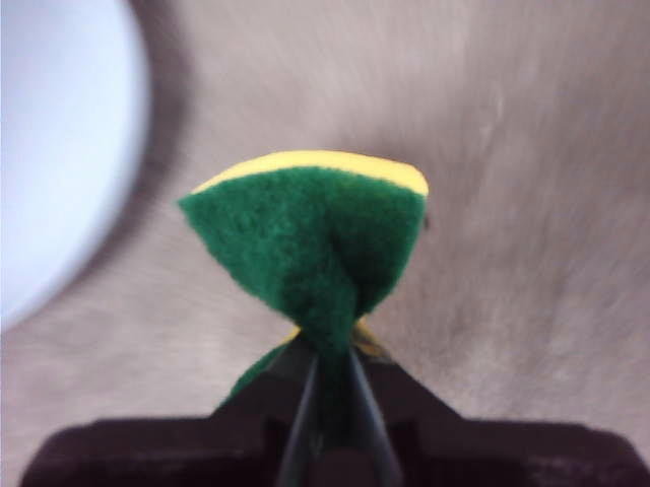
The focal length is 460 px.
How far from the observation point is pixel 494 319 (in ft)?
0.610

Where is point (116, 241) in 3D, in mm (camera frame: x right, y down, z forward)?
(-95, 0, 203)

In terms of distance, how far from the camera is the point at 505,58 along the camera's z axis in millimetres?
196

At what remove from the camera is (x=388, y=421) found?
0.254 ft

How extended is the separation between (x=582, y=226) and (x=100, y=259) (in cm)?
20.5

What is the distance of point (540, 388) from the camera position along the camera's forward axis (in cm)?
18.2

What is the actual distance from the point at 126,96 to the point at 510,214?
0.170 metres

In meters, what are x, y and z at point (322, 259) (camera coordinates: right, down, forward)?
(-0.003, 0.004, 0.109)

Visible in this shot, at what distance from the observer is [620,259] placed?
0.605 feet

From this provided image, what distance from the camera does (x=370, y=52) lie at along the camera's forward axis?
7.94 inches

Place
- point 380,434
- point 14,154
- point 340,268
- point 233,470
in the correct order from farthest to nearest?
point 14,154 > point 340,268 > point 380,434 > point 233,470

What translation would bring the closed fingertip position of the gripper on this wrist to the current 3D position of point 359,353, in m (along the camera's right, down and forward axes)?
(0.006, 0.000, -0.027)

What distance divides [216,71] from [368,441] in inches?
6.92

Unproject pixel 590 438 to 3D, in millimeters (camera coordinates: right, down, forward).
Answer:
(32, 24, 57)

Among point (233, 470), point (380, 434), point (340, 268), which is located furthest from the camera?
point (340, 268)

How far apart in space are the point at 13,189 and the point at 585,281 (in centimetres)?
24.6

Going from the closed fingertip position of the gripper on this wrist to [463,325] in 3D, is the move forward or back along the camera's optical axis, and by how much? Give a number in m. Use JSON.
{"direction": "forward", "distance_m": 0.053}

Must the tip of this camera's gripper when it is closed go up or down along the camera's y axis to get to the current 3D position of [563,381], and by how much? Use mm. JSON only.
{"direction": "down", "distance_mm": 29}

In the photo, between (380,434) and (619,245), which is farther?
(619,245)

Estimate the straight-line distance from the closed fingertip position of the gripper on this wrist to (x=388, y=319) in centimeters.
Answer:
5.9

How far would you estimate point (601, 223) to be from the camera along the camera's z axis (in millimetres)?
186

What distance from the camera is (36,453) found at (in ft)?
0.652

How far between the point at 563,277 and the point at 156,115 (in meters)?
0.187

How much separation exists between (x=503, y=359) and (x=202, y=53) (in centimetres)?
18.5

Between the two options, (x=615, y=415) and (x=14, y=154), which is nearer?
(x=615, y=415)

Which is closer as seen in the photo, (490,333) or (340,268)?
(340,268)

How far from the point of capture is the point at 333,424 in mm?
109
